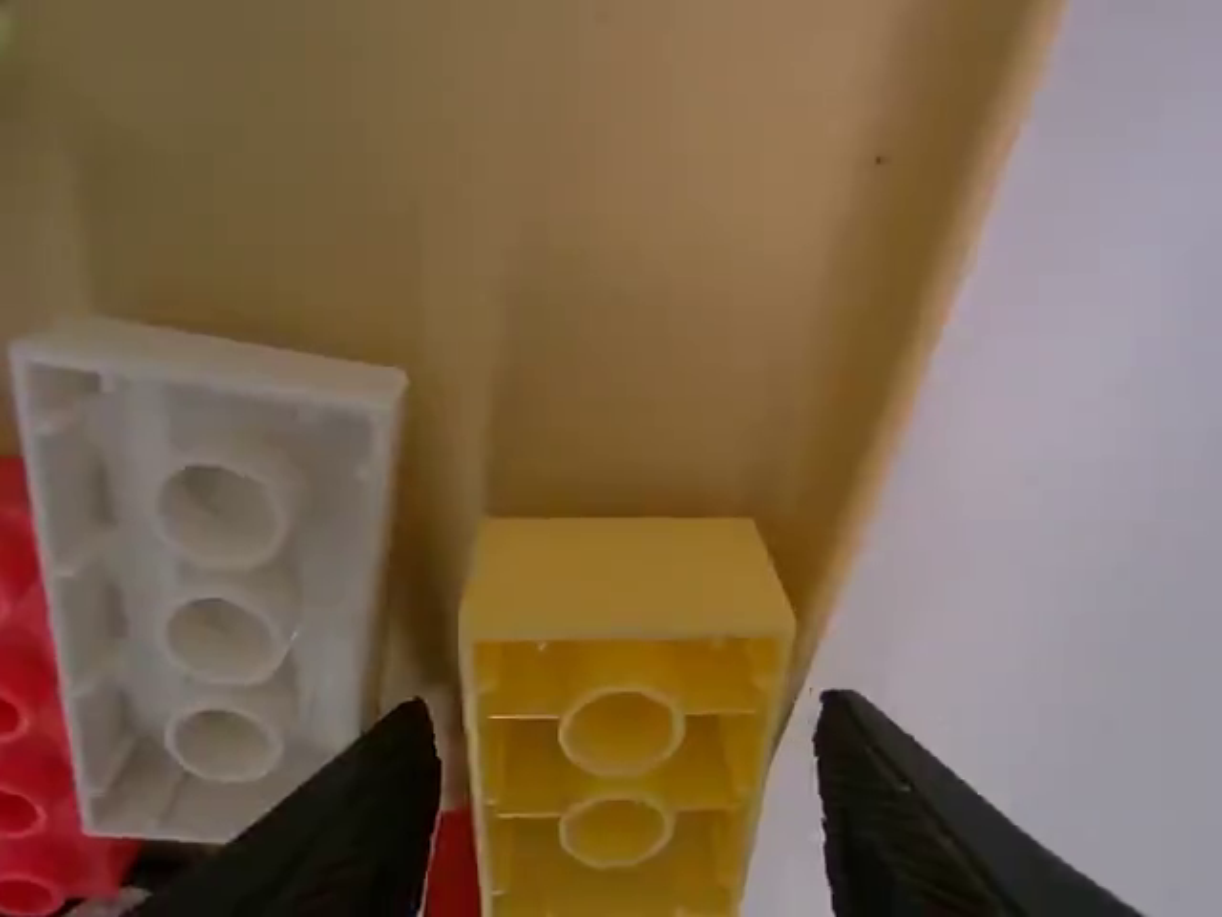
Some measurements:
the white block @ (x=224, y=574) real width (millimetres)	34
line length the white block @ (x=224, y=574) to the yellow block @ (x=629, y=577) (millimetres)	44
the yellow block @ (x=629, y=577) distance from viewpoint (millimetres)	76
